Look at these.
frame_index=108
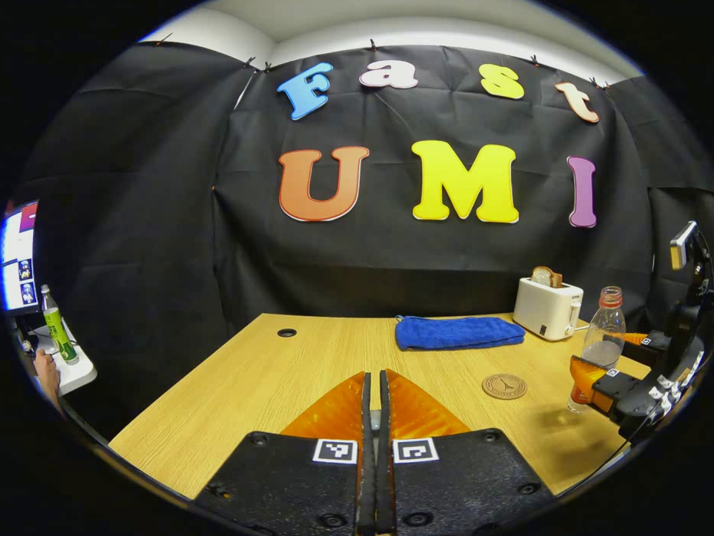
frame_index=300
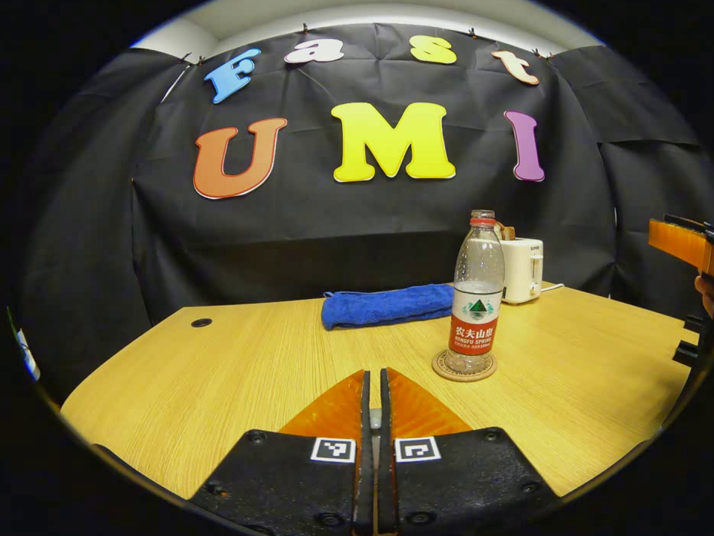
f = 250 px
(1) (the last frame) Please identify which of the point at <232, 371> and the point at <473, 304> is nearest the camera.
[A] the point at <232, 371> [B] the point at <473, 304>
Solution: [B] the point at <473, 304>
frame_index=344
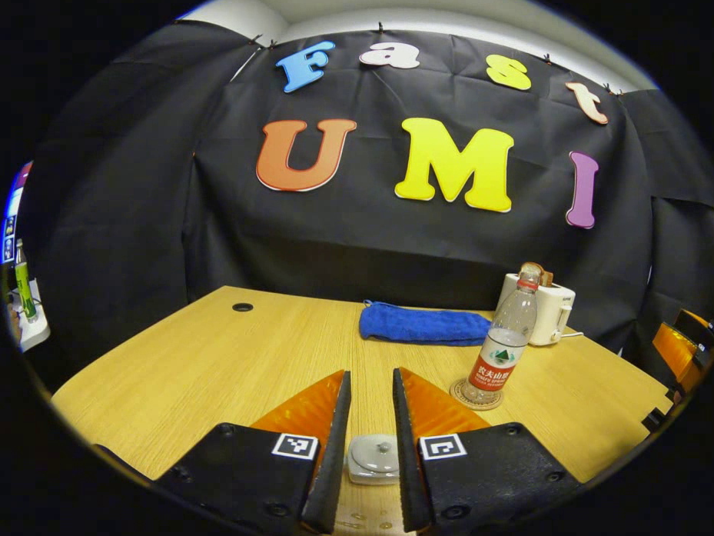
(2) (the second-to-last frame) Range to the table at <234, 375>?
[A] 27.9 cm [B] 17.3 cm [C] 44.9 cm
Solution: [A] 27.9 cm
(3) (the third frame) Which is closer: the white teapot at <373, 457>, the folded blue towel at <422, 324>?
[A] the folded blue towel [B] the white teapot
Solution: [B] the white teapot
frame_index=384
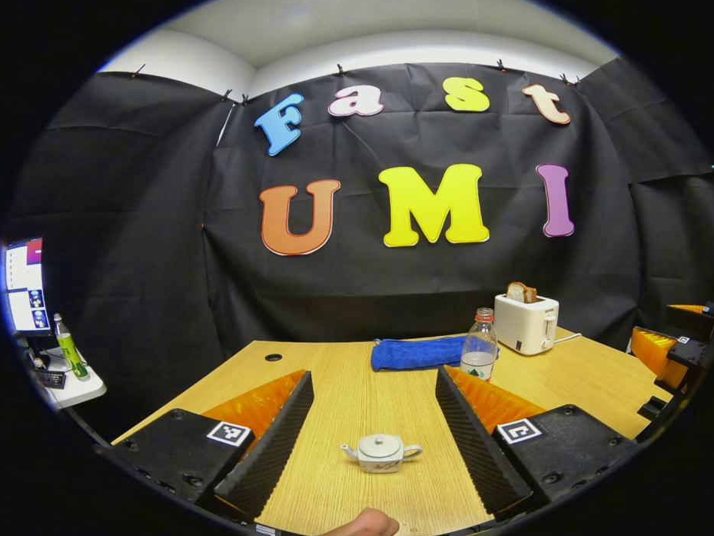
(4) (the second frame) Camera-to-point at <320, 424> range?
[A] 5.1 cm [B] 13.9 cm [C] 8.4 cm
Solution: [C] 8.4 cm
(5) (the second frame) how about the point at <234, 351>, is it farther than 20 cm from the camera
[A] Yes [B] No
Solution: [A] Yes
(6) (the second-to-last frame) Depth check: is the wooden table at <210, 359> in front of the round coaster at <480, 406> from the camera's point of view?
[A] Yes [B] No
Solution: [B] No
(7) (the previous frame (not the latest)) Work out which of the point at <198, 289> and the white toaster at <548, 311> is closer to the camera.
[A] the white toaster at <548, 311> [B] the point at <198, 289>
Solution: [A] the white toaster at <548, 311>
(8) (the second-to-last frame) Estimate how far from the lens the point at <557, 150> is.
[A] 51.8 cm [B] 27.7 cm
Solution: [A] 51.8 cm
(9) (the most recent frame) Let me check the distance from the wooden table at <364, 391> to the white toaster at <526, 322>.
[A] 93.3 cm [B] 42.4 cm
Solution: [B] 42.4 cm
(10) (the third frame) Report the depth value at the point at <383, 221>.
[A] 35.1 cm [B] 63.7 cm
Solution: [B] 63.7 cm
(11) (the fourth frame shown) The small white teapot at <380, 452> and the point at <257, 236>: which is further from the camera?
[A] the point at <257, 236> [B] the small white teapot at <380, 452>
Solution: [A] the point at <257, 236>
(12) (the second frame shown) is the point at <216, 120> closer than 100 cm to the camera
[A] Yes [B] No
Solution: [A] Yes
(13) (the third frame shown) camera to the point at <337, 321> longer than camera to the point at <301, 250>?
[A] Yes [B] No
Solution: [B] No
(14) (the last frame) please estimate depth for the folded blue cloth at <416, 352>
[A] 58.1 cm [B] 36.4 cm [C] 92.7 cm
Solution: [A] 58.1 cm
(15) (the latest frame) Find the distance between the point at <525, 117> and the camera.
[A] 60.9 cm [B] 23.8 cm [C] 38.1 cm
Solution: [A] 60.9 cm
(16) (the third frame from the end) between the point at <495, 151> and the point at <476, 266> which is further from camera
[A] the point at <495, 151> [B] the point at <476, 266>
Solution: [A] the point at <495, 151>
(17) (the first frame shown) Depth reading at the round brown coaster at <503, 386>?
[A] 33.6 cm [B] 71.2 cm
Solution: [A] 33.6 cm
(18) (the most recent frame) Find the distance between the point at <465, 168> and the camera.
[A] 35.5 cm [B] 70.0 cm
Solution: [B] 70.0 cm
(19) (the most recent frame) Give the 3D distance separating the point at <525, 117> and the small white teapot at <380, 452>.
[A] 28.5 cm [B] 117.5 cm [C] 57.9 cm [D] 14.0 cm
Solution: [B] 117.5 cm
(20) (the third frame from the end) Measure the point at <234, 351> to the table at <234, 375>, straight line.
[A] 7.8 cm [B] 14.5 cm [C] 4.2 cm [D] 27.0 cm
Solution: [A] 7.8 cm
